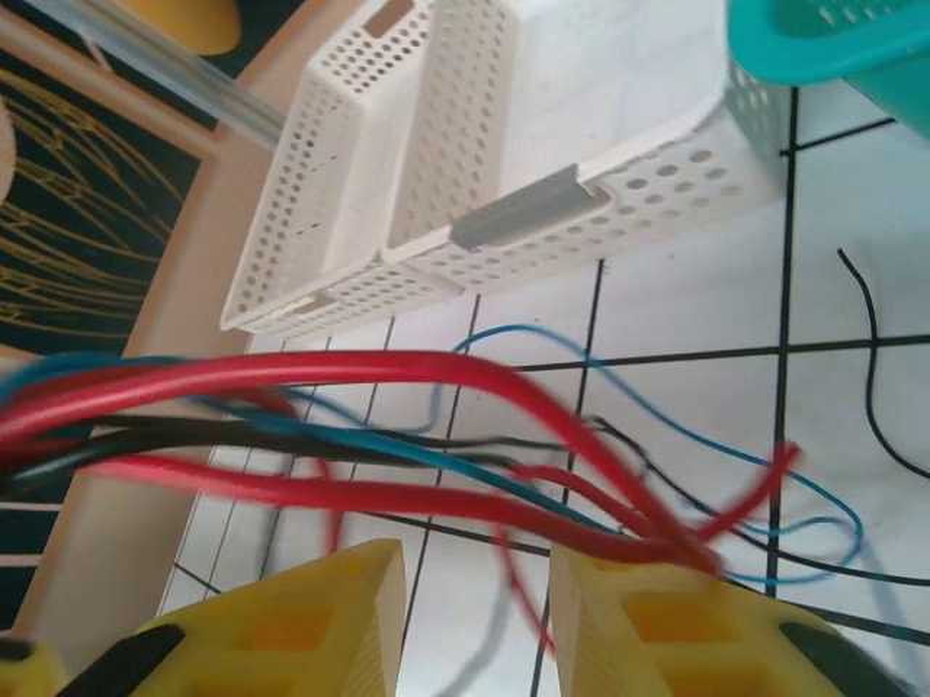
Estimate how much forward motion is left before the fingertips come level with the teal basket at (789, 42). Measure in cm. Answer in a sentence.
The forward distance from the fingertips along the tool axis to the teal basket at (789, 42) is 11.7 cm.

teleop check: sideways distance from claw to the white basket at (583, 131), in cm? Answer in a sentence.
The side-to-side move that centers the gripper on the white basket at (583, 131) is 7.4 cm right.

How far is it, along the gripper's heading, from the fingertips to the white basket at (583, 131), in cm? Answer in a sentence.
Looking down the gripper's axis, the fingertips are behind the white basket at (583, 131) by 33.3 cm.

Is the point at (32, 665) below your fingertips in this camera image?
Yes.

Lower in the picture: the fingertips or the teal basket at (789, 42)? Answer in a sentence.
In the picture, the fingertips appear lower than the teal basket at (789, 42).

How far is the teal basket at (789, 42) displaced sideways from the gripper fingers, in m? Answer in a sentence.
To line the gripper up with the teal basket at (789, 42), it needs to move 0.090 m right.

